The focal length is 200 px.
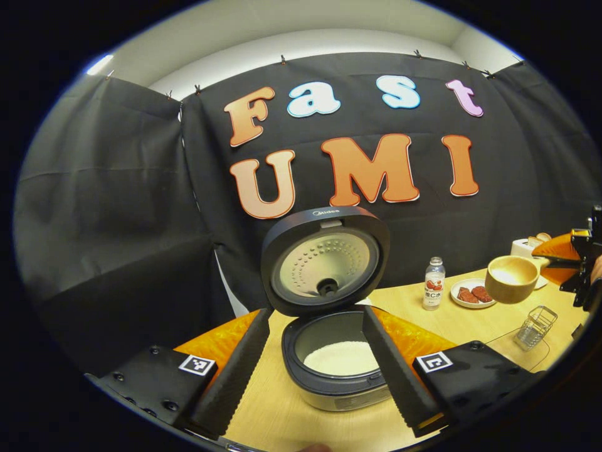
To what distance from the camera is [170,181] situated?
793 mm

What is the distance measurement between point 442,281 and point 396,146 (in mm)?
562

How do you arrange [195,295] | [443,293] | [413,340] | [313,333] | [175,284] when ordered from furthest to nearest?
1. [195,295]
2. [175,284]
3. [443,293]
4. [313,333]
5. [413,340]

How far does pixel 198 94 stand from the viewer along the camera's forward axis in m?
0.846

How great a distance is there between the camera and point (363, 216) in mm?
276

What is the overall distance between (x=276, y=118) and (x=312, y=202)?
45.9 cm

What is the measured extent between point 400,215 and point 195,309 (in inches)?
39.60

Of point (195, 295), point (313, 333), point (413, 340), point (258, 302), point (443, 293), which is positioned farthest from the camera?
point (258, 302)

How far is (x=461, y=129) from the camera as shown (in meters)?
0.528

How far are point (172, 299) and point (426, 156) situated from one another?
1.208 meters

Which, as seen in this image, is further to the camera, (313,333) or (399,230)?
(399,230)

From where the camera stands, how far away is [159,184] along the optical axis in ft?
2.375

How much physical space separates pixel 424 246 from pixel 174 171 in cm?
120.0

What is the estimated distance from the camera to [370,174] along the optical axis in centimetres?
69.5

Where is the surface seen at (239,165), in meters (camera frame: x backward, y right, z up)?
(-0.851, -0.281, 0.314)

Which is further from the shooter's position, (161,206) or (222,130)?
(222,130)

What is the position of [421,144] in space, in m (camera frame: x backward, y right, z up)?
(-0.612, 0.457, 0.358)

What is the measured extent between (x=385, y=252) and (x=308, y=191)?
513 millimetres

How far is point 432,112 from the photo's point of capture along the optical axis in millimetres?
560

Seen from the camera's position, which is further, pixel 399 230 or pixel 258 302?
pixel 258 302

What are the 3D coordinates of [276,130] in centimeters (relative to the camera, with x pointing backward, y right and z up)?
(-77.3, -11.1, 46.5)

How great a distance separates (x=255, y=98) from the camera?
30.40 inches

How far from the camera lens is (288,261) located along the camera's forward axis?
1.045 ft
